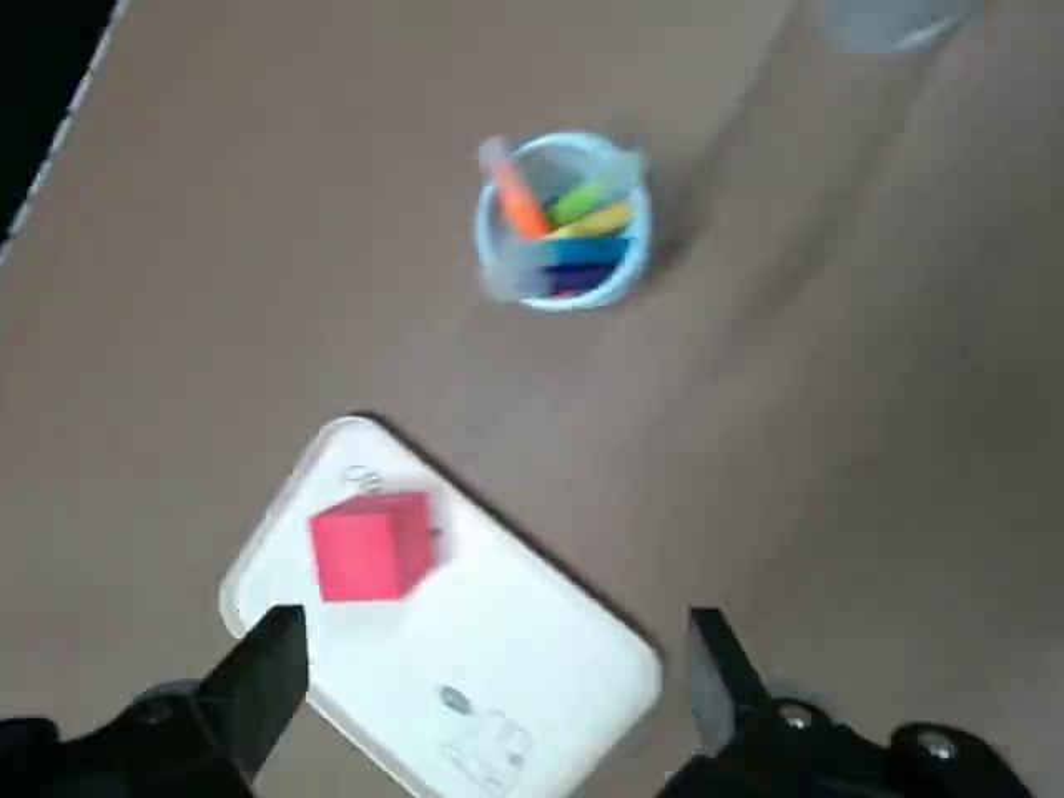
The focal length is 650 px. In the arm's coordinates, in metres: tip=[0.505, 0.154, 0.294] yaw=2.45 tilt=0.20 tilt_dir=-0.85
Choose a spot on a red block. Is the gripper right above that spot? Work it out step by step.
Red block: pixel (368, 551)
Going straight down, the gripper lands at: (614, 443)
Offset right in the image ≈ -0.152 m
Offset up in the image ≈ -0.065 m
Image right, in the arm's axes = (cos(yaw), sin(yaw)) = (cos(2.45), sin(2.45)) = (-0.770, 0.638)
Image up, in the arm's axes = (-sin(yaw), cos(yaw)) = (-0.638, -0.770)
Move = offset right * image right + offset up * image up = -0.152 * (-0.770, 0.638) + (-0.065) * (-0.638, -0.770) = (0.159, -0.047) m
Target = tip + move = (0.505, 0.154) + (0.159, -0.047) = (0.664, 0.107) m
Length of the move = sqrt(0.159^2 + (-0.047)^2) = 0.166 m
Lined up (within 0.02 m)? 0.166 >= 0.02, so no
